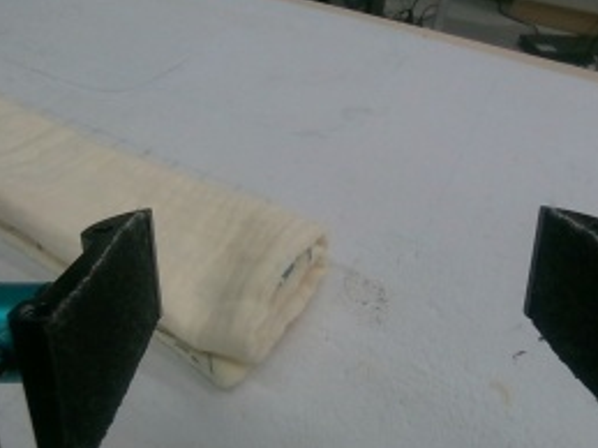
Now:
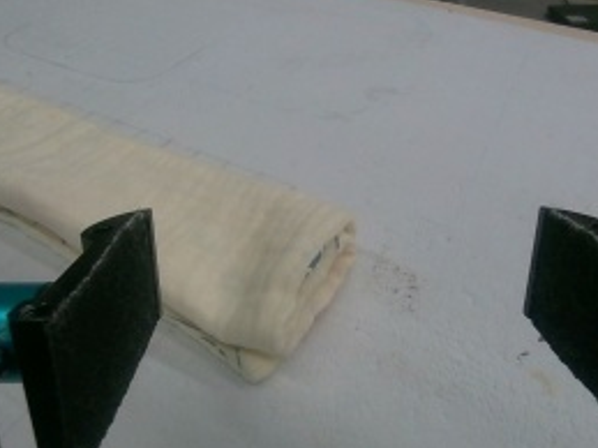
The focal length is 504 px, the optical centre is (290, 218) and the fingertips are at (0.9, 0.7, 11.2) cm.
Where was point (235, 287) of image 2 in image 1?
[210, 295]
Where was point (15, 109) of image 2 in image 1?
out of view
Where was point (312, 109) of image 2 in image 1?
[289, 126]
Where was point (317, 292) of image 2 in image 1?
[289, 302]
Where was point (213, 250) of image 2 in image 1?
[189, 259]
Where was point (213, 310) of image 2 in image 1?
[188, 317]
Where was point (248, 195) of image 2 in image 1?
[224, 206]
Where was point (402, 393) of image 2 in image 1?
[368, 401]
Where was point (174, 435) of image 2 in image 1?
[144, 439]
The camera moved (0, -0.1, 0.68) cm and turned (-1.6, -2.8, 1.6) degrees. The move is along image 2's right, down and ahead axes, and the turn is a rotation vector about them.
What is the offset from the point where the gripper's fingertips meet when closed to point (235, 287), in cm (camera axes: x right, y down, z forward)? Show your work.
Match in image 1: (210, 295)
Lens distortion: small
With the camera's turn undone = (210, 295) rotated by (1.6, 2.8, -1.6) degrees = (237, 282)
Disparity in y = 282 - 287 = -5 px, too small to triangulate
Estimated depth ≈ 17.7 cm
Right of the camera = (x - centre x) * depth / focal length = (235 - 290) * 17.7 / 504 = -1.9 cm
Down from the camera = (y - centre y) * depth / focal length = (287 - 218) * 17.7 / 504 = 2.4 cm
From the fingertips = (right, down, depth) - fingertips = (-1.9, 2.4, 17.7) - (0.9, 0.7, 11.2) = (-2.8, 1.7, 6.5) cm
Between the fingers? no
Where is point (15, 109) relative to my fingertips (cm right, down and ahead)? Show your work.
Match in image 1: out of view, so can't triangulate
Estimated depth ≈ 26.4 cm
Right of the camera ≈ -14.6 cm
Down from the camera ≈ -5.8 cm
From the fingertips = (right, down, depth) - fingertips = (-14.6, -5.8, 26.4) - (0.9, 0.7, 11.2) = (-15.5, -6.5, 15.2) cm
Between the fingers? no
